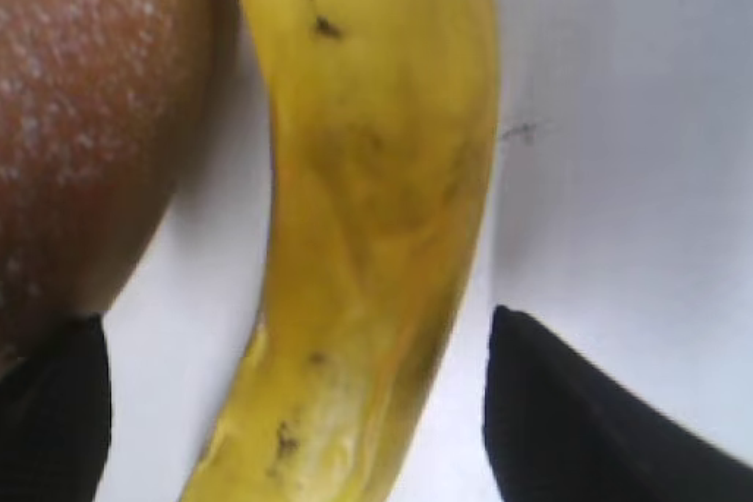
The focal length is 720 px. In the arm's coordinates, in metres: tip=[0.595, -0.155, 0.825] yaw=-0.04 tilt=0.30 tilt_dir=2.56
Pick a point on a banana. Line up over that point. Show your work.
Banana: at (343, 226)
Going straight down, the gripper lands at: (295, 364)
Gap right in the picture ≈ 0.008 m
Gap up in the picture ≈ 0.026 m
Picture right, in the arm's axes = (cos(yaw), sin(yaw)) = (cos(-0.04), sin(-0.04)) = (0.999, -0.040)
Picture up, in the arm's axes = (-sin(yaw), cos(yaw)) = (0.040, 0.999)
Move = gap right × picture right + gap up × picture up = 0.008 × (0.999, -0.040) + 0.026 × (0.040, 0.999) = (0.009, 0.026) m
Goal = tip + move = (0.595, -0.155) + (0.009, 0.026) = (0.604, -0.129) m
Length of the move = √(0.009² + 0.026²) = 0.028 m
Lined up already (within 0.02 m)? 0.028 ≥ 0.02, so no
